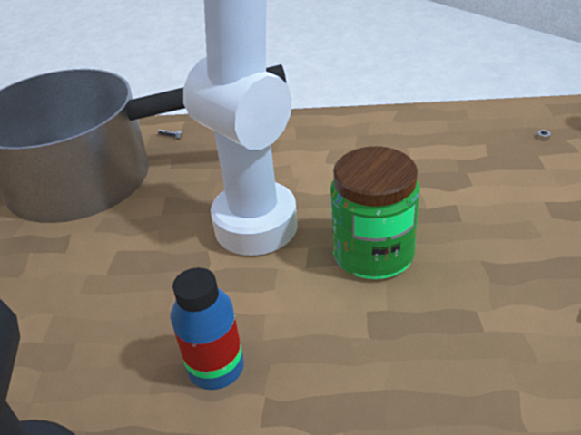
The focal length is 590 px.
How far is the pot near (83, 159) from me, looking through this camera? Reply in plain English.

Around 0.585 m.

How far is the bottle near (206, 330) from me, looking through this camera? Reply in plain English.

Around 0.406 m.

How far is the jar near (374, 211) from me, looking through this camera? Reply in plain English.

Around 0.469 m.

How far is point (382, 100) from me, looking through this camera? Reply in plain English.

Around 2.637 m.

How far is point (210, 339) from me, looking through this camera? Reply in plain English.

Around 0.411 m.

